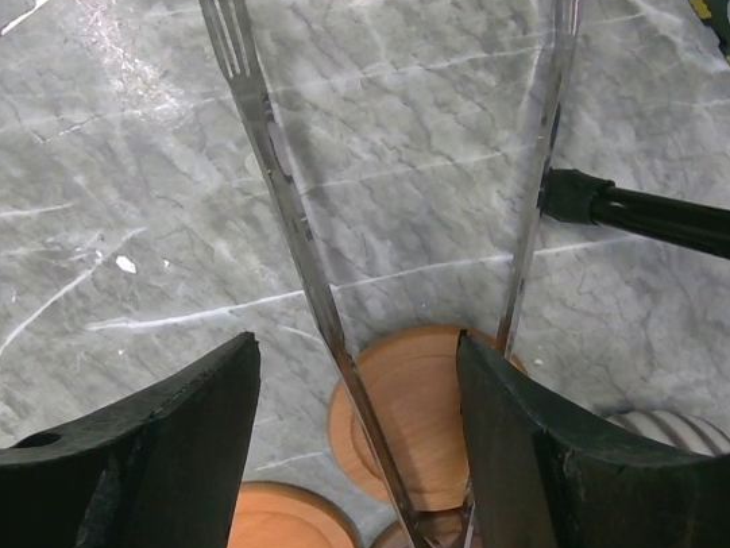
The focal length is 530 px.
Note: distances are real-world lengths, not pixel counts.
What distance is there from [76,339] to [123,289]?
3.1 cm

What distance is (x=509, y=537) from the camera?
0.291ft

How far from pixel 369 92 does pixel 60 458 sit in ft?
0.513

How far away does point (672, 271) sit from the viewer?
21.2cm

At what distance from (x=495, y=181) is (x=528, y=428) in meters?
0.133

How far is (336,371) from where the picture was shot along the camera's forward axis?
0.731 ft

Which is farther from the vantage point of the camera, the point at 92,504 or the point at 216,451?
the point at 216,451

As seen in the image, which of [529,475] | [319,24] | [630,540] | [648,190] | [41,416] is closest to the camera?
[630,540]

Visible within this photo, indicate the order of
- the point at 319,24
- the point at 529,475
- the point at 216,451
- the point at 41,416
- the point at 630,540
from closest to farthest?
the point at 630,540, the point at 529,475, the point at 216,451, the point at 319,24, the point at 41,416

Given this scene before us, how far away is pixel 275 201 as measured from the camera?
0.200m

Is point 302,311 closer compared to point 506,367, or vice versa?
point 506,367

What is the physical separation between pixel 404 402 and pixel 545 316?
0.069 m

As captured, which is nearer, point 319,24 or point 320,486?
point 319,24

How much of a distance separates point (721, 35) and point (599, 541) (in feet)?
0.633

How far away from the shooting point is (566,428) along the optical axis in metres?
0.082

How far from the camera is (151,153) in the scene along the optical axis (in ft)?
0.634

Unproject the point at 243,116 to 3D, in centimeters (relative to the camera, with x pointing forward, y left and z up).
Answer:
(19.0, 4.3, 5.6)

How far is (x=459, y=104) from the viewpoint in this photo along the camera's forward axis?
19.0cm

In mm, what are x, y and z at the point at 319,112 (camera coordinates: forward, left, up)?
(190, 16, 57)

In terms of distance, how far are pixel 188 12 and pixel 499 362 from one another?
0.152 metres

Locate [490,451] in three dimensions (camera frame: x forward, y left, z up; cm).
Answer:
(10.3, -2.5, -3.5)

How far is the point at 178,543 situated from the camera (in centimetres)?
9.1

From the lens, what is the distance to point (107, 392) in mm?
223
